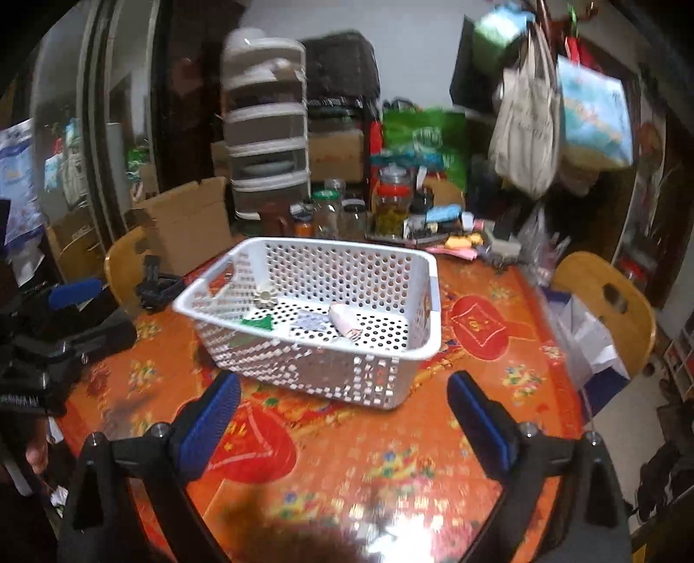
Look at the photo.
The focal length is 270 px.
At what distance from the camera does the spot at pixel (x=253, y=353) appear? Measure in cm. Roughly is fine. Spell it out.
Twenty-seven centimetres

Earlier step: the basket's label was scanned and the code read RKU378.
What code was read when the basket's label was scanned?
The code was RKU378.

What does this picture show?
A white plastic basket with a few small items in it sits on a table in a cluttered room, with black and blue gripper jaws in front of it.

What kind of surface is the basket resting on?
It is resting on a table with a shiny orange-red patterned cover.

